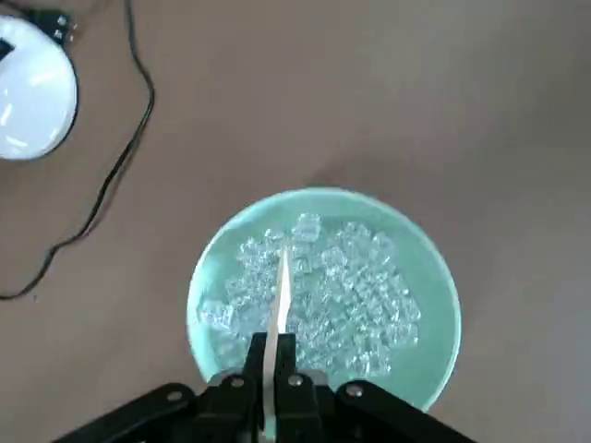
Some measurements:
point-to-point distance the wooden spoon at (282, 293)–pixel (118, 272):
27.7 cm
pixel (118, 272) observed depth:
38.5 cm
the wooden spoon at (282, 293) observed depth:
17.9 cm
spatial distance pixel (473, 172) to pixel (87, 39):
39.9 cm
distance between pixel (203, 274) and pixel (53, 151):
24.3 cm
